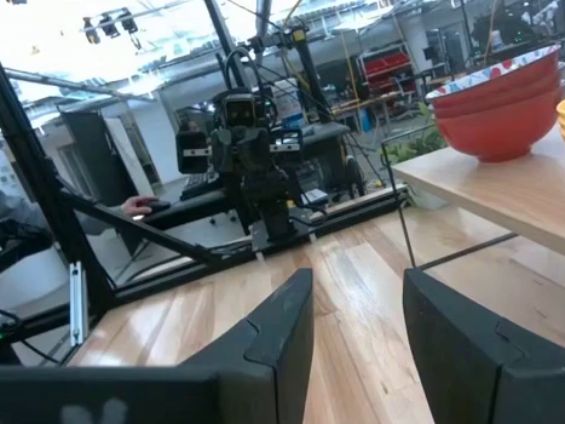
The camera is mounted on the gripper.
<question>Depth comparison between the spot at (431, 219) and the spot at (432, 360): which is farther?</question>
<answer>the spot at (431, 219)</answer>
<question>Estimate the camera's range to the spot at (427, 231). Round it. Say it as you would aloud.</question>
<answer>twenty-four inches</answer>
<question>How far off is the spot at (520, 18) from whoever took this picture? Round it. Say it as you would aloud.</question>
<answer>one hundred seventy-four inches</answer>
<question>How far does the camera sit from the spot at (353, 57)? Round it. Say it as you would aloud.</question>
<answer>one hundred eighty-two inches</answer>
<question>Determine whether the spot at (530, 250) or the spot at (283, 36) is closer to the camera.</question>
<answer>the spot at (530, 250)</answer>
